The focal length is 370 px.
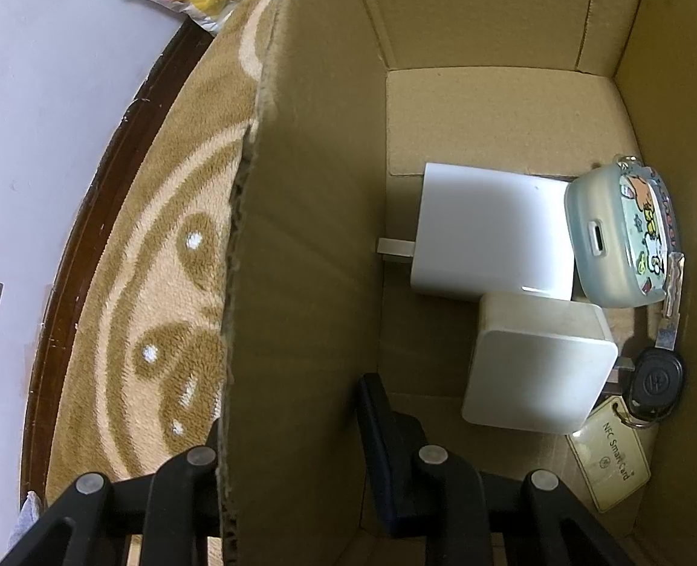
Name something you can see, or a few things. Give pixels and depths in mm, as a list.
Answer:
- cardboard box (312, 318): 91 mm

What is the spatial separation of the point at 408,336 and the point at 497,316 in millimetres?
50

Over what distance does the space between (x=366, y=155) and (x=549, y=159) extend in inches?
3.60

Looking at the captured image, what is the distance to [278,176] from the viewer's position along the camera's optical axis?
0.07 meters

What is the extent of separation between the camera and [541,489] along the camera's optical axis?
0.214 ft

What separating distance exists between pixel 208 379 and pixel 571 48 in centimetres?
26.7

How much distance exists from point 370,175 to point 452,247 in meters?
0.04

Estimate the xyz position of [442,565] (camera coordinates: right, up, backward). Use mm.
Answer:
(17, -48, -49)

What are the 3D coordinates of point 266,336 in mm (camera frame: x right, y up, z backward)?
(-16, -10, -70)

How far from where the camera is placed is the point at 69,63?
0.60 metres

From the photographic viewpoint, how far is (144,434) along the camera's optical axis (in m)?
0.20

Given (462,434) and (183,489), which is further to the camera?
(462,434)

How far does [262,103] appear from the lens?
67 millimetres

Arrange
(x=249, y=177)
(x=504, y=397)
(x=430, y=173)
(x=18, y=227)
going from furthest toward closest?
1. (x=18, y=227)
2. (x=430, y=173)
3. (x=504, y=397)
4. (x=249, y=177)

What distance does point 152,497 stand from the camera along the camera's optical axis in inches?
2.30

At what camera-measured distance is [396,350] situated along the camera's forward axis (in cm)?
15.4

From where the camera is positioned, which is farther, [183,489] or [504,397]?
[504,397]

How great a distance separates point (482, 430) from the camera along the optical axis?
139 millimetres
